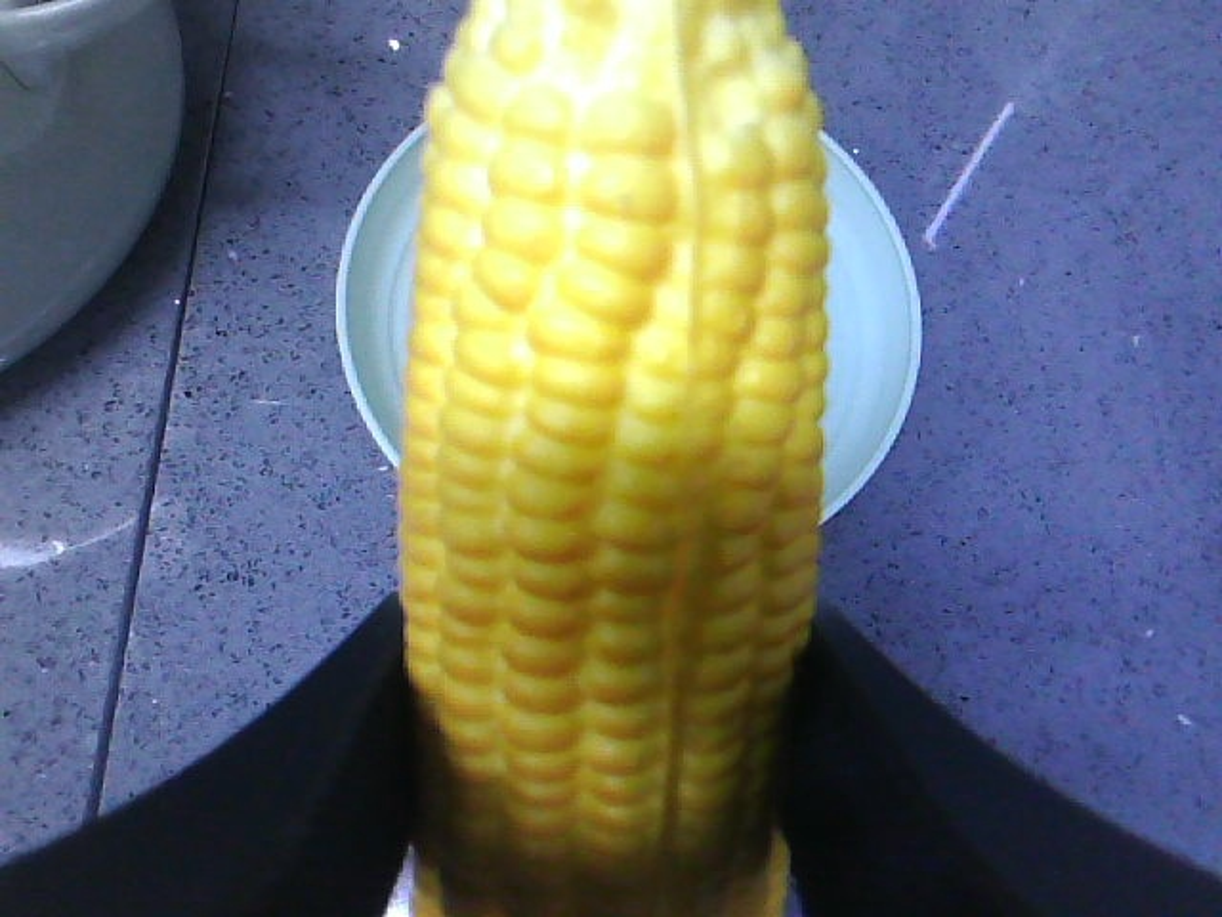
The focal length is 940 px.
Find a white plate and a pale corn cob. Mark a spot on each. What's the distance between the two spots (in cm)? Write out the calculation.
White plate: pixel (871, 281), depth: about 34.0 cm
Pale corn cob: pixel (613, 482), depth: about 8.4 cm
Gap in the image plane: about 10.9 cm
Depth gap = 34.0 - 8.4 = 25.6 cm
Straight-line distance = sqrt(gap in the image plane^2 + depth gap^2) = sqrt(10.9^2 + 25.6^2) = 27.8 cm
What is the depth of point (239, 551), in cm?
30.1
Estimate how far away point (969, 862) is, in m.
0.067
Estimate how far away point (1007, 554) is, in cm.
32.5
